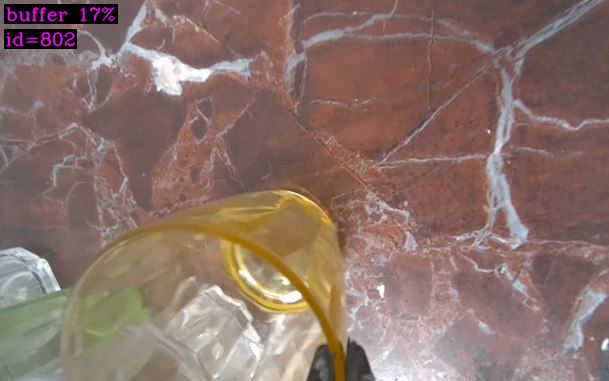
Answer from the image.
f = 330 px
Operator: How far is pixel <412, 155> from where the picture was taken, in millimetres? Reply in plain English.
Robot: The camera is 157 mm from pixel <412, 155>.
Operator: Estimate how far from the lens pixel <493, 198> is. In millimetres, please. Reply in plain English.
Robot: Maybe 147 mm.
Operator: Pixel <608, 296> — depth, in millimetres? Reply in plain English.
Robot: Its depth is about 137 mm.
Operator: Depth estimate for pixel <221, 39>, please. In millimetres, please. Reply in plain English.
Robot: Depth: 183 mm.
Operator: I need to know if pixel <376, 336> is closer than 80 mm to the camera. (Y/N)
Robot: N.
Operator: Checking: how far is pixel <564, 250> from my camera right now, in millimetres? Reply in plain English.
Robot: Approximately 140 mm.
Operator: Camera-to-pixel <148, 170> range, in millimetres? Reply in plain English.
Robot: I'd estimate 214 mm.
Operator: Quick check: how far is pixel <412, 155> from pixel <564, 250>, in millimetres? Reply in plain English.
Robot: ~79 mm
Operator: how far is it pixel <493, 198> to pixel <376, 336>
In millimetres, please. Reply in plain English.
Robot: Just about 91 mm.
